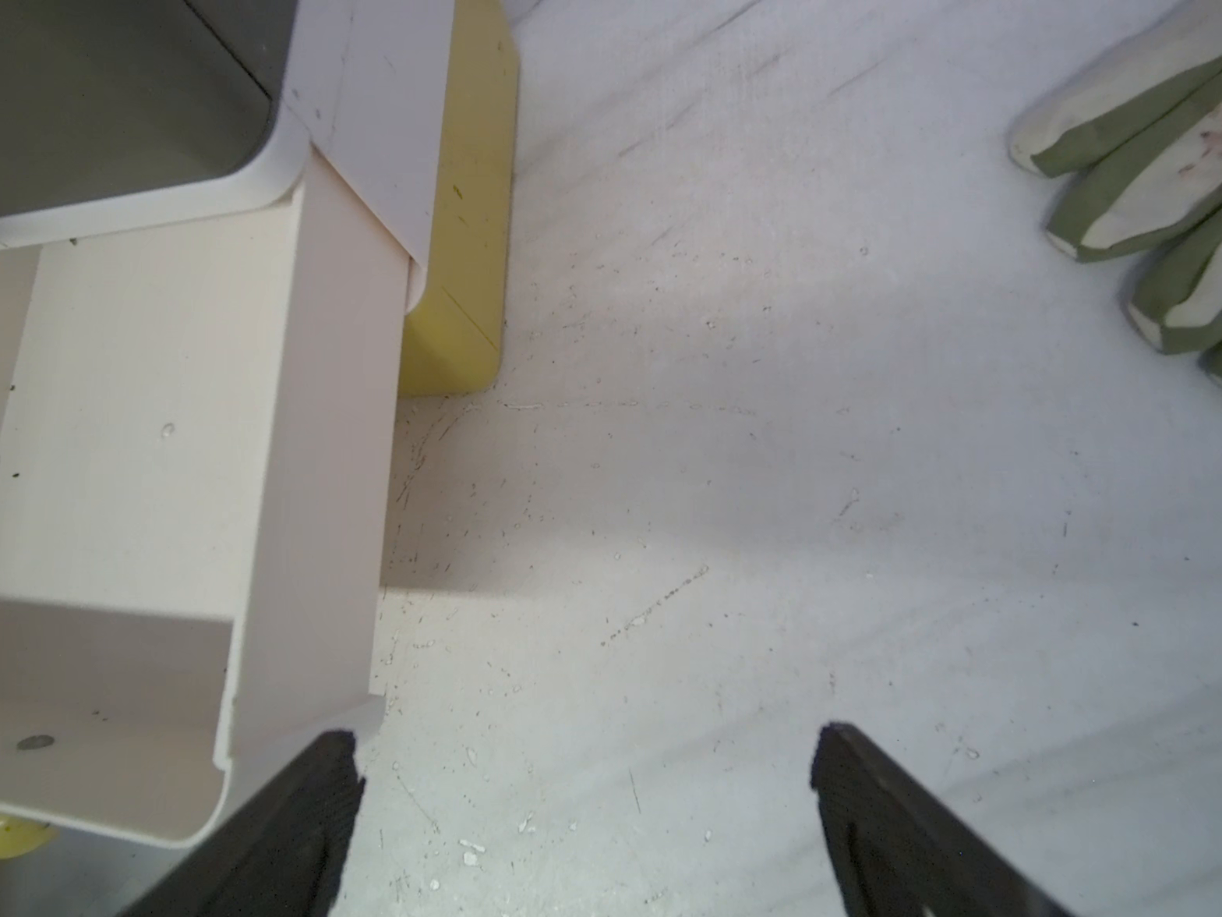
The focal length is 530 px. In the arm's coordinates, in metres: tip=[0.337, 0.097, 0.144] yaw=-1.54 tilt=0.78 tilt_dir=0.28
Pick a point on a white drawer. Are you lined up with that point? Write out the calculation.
White drawer: pixel (326, 446)
Going straight down, the gripper lands at: (657, 681)
Offset right in the picture ≈ -0.077 m
Offset up in the picture ≈ 0.065 m
Picture right, in the arm's axes = (cos(yaw), sin(yaw)) = (cos(-1.54), sin(-1.54)) = (0.031, -1.000)
Picture up, in the arm's axes = (-sin(yaw), cos(yaw)) = (1.000, 0.031)
Move = offset right × picture right + offset up × picture up = -0.077 × (0.031, -1.000) + 0.065 × (1.000, 0.031) = (0.063, 0.079) m
Target = tip + move = (0.337, 0.097) + (0.063, 0.079) = (0.400, 0.176) m
Distance to move = √(0.063² + 0.079²) = 0.101 m
Lined up (within 0.02 m)? 0.101 ≥ 0.02, so no
